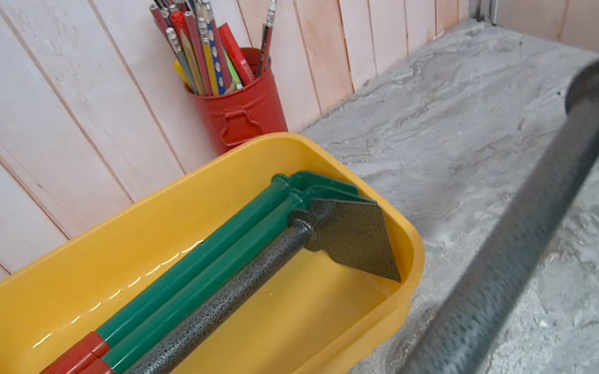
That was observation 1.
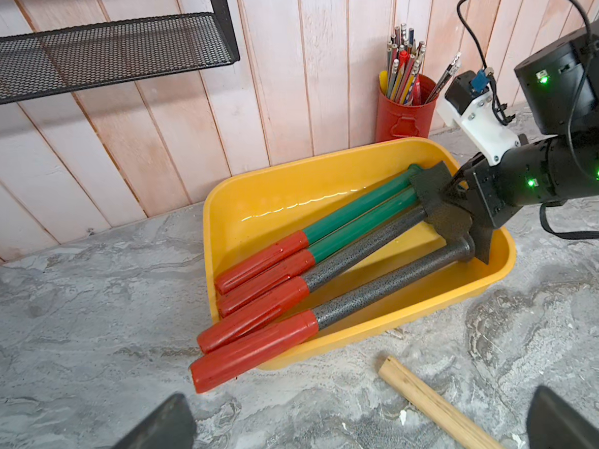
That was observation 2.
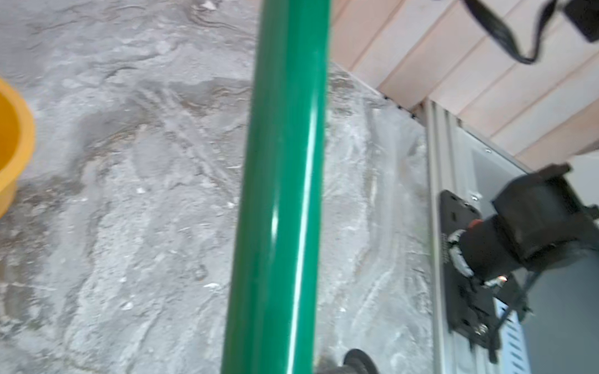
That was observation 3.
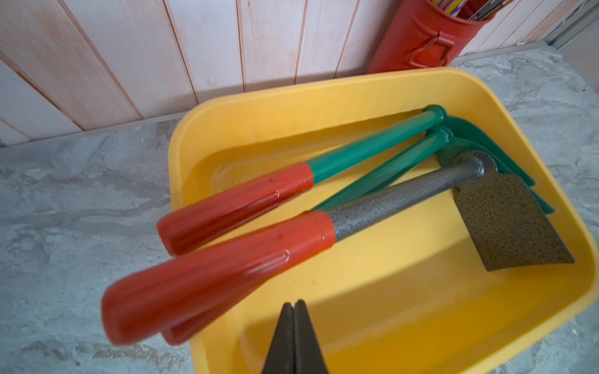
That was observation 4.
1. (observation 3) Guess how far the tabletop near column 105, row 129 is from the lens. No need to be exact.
319 mm
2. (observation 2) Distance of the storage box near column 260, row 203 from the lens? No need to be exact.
505 mm
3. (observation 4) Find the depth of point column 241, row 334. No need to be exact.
185 mm
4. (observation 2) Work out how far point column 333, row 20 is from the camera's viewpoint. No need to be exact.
453 mm
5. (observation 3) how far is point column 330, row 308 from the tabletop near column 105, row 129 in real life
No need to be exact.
258 mm
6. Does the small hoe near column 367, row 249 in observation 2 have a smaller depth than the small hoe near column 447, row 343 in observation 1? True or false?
false
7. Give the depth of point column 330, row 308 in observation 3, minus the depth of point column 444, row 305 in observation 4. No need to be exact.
136 mm
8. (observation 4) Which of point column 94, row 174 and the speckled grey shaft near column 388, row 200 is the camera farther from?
point column 94, row 174
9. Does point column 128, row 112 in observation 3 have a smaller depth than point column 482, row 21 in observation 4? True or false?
false
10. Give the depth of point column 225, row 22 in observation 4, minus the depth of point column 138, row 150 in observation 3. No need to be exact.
-116 mm
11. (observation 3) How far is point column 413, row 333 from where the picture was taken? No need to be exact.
397 mm
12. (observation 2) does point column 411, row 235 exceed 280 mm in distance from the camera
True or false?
true
